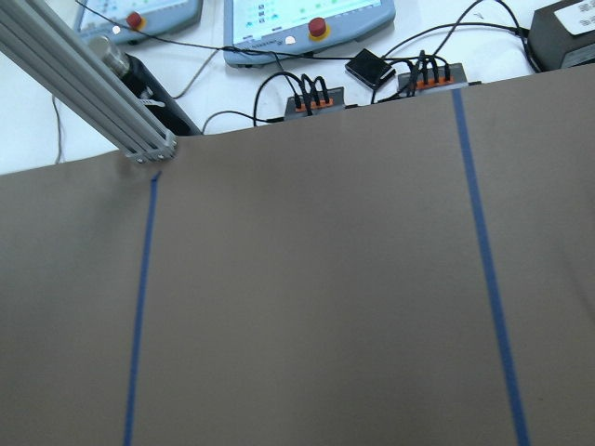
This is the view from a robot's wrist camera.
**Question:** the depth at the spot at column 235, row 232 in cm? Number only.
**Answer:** 52.2

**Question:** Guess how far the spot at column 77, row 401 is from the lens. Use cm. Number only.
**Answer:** 49.7

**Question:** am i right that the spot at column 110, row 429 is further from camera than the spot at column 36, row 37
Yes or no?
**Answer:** Yes

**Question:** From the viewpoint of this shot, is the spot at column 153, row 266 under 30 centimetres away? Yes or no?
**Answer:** No

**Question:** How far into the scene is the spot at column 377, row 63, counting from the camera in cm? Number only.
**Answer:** 66.7

